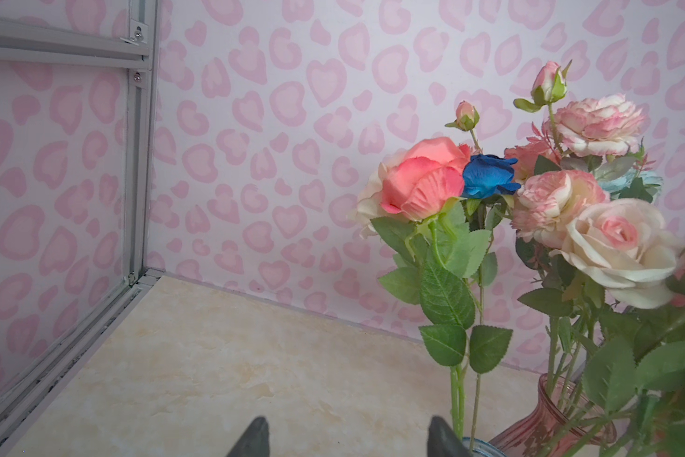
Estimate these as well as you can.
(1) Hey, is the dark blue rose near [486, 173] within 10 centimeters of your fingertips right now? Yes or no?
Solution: No.
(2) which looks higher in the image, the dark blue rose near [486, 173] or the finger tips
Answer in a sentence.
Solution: The dark blue rose near [486, 173] is higher in the image.
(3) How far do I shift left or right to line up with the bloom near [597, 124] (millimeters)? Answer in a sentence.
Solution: The lateral move that lines the hand up with the bloom near [597, 124] is 204 millimeters right.
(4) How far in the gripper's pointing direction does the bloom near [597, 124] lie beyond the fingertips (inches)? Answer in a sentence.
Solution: The bloom near [597, 124] lies ahead of the gripper tips, along the gripper axis, by 8.2 inches.
